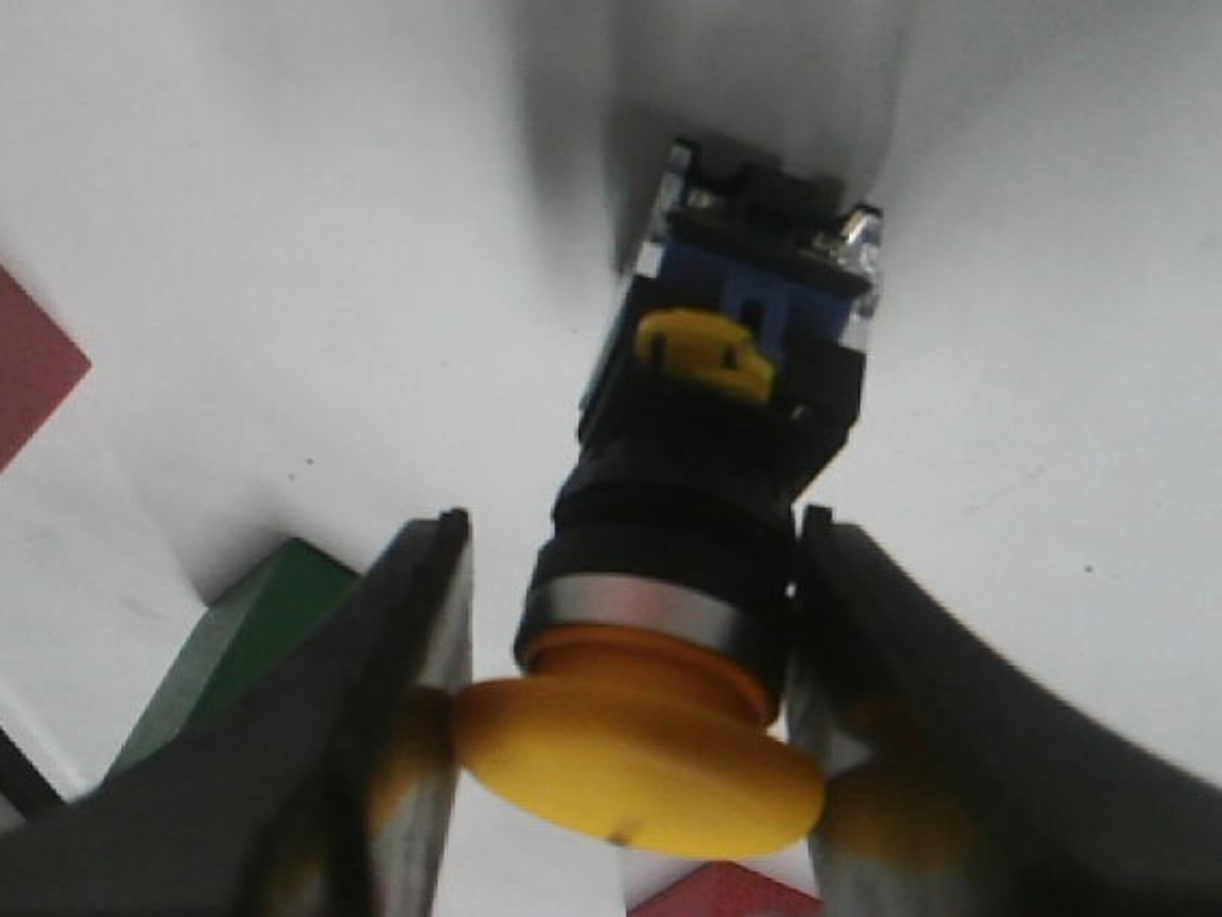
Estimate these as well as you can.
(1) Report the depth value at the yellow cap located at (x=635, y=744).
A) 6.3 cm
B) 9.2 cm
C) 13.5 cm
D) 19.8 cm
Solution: B)
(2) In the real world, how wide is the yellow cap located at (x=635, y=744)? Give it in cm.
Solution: 2.1 cm
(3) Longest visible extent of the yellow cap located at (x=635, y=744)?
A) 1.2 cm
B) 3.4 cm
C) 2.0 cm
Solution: B)
